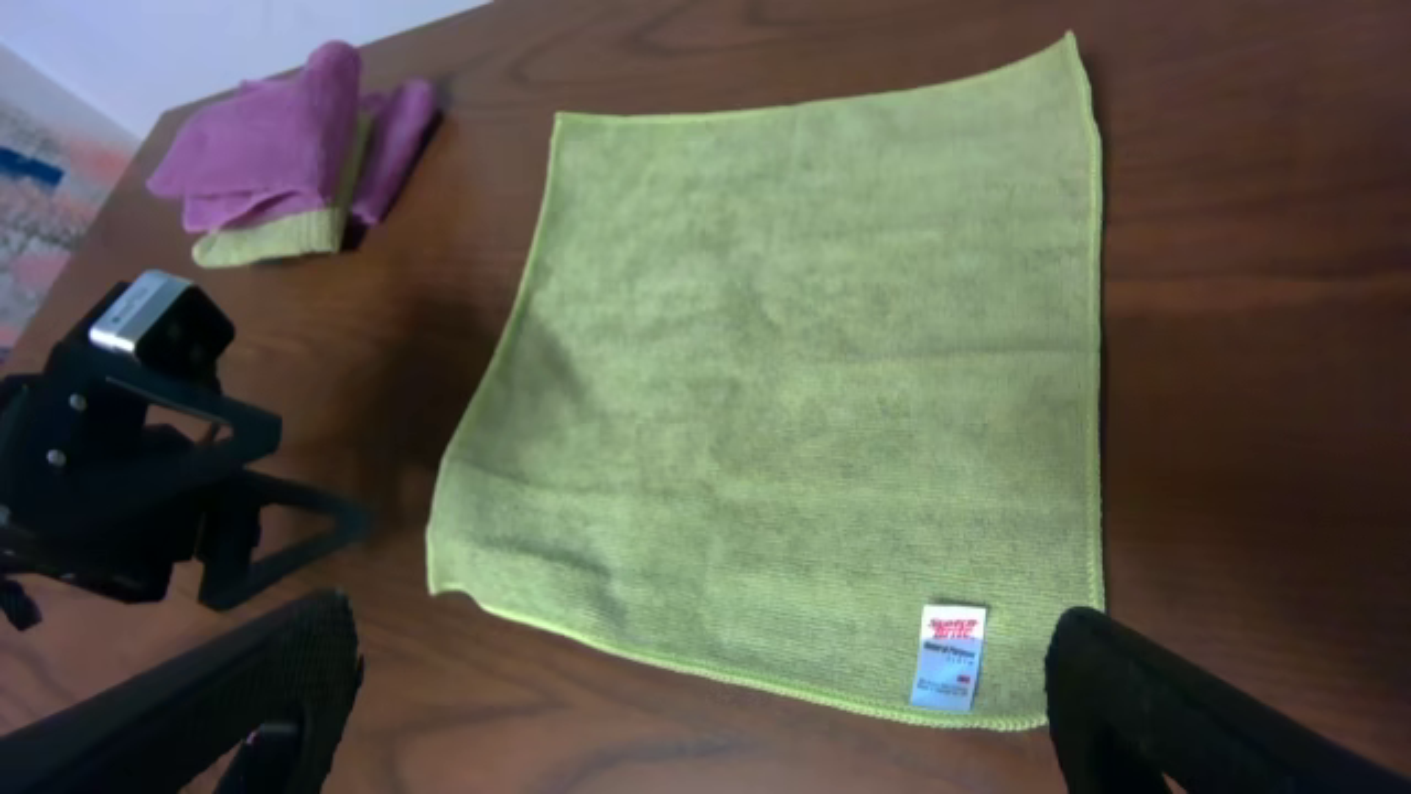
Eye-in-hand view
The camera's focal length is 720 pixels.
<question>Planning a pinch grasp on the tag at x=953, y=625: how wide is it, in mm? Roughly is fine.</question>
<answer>20 millimeters</answer>
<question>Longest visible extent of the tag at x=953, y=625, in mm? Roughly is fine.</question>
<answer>34 millimeters</answer>
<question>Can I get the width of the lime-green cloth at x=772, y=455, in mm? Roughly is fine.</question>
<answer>299 millimeters</answer>
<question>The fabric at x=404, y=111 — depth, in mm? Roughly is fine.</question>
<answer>552 millimeters</answer>
